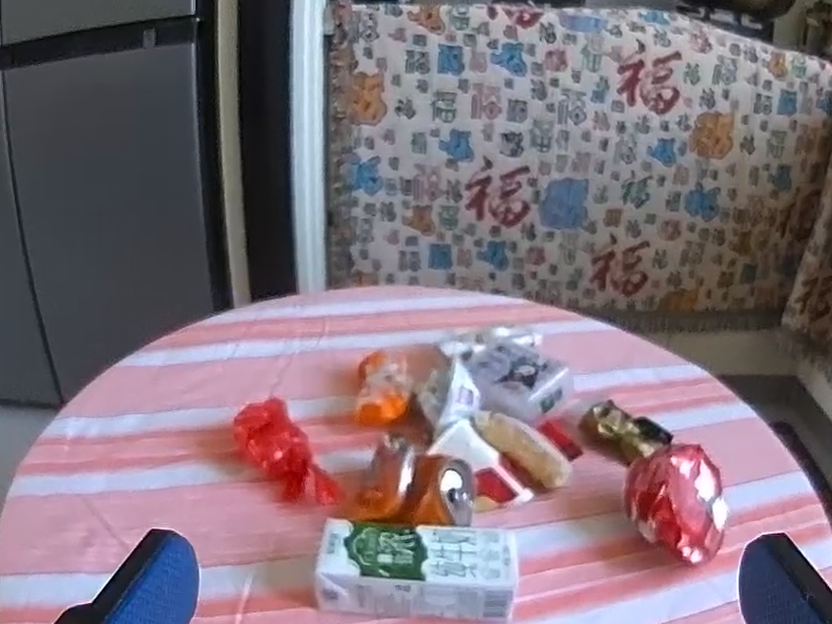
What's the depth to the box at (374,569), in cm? 35.6
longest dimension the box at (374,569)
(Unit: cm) 11.7
